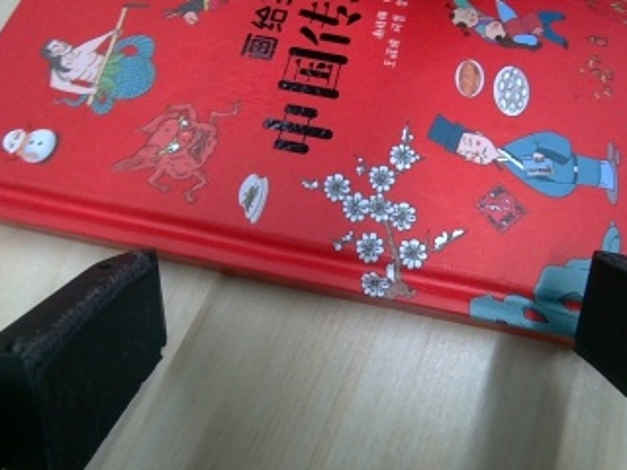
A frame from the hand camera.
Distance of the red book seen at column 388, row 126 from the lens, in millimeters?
102

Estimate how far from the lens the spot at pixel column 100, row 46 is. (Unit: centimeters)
11.1

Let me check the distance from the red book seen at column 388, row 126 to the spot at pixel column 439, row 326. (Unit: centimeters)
5.0

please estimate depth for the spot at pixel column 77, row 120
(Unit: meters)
0.103

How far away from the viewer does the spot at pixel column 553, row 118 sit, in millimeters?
104

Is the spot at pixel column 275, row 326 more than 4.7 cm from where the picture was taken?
Yes.

